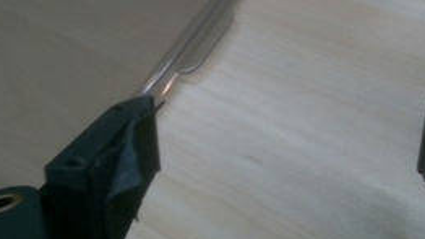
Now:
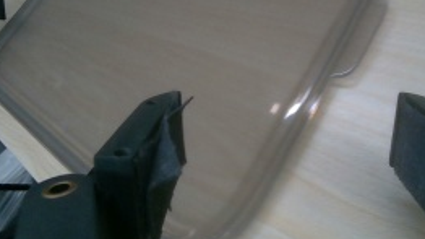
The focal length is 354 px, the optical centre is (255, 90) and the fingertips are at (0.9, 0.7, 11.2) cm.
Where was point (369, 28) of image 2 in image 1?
[215, 35]
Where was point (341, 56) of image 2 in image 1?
[191, 55]
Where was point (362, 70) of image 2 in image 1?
[205, 70]
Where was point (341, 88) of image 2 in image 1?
[184, 83]
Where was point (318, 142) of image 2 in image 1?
[161, 128]
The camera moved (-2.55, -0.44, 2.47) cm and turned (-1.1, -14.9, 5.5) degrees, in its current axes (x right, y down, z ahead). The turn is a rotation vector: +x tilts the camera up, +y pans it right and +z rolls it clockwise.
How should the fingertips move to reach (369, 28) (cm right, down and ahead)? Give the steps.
Match in image 1: (215, 35)
Lens distortion: small
Corrected for the turn = (215, 35) rotated by (1.1, 14.9, -5.5) degrees = (302, 27)
Parallax in x = 302 - 369 = -67 px
Pixels from centre = 302 - 255 = 47 px
Depth = (focal length * move right - pixels from centre * move ahead) / parallax = (354 * (-2.55) - 47 * 2.47) / (-67) = (-902.7 - 116.09) / (-67) = -1018.79 / (-67) = 15.2 cm
Right of the camera = (x - centre x) * depth / focal length = (369 - 255) * 15.2 / 354 = 4.9 cm
Down from the camera = (y - centre y) * depth / focal length = (28 - 90) * 15.2 / 354 = -2.7 cm
Offset = (right, down, depth) - fingertips = (4.9, -2.7, 15.2) - (0.9, 0.7, 11.2) = (4.0, -3.4, 4.0) cm
Between the fingers? no
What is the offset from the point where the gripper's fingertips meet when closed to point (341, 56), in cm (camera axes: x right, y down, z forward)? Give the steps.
Match in image 1: (191, 55)
Lens distortion: small
Corrected for the turn = (191, 55) rotated by (1.1, 14.9, -5.5) degrees = (280, 50)
Parallax in x = 280 - 341 = -61 px
Pixels from centre = 280 - 255 = 25 px
Depth = (focal length * move right - pixels from centre * move ahead) / parallax = (354 * (-2.55) - 25 * 2.47) / (-61) = (-902.7 - 61.75) / (-61) = -964.45 / (-61) = 15.8 cm
Right of the camera = (x - centre x) * depth / focal length = (341 - 255) * 15.8 / 354 = 3.8 cm
Down from the camera = (y - centre y) * depth / focal length = (56 - 90) * 15.8 / 354 = -1.5 cm
Offset = (right, down, depth) - fingertips = (3.8, -1.5, 15.8) - (0.9, 0.7, 11.2) = (2.9, -2.2, 4.6) cm
Between the fingers? no
